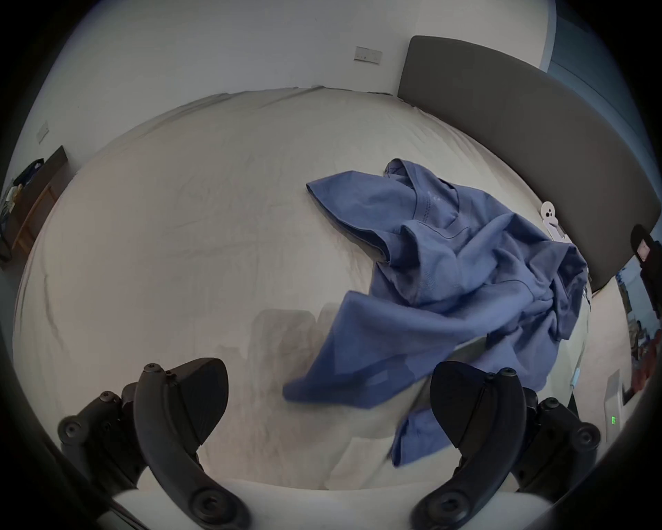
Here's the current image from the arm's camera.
The point at <202, 127> nearer to the lens than the point at <207, 345>?
=> No
Which is nearer in depth, the point at <400, 241> or the point at <439, 210>?
=> The point at <400, 241>
Distance from camera: which is greater, the point at <288, 335> or the point at <324, 96>?
=> The point at <324, 96>
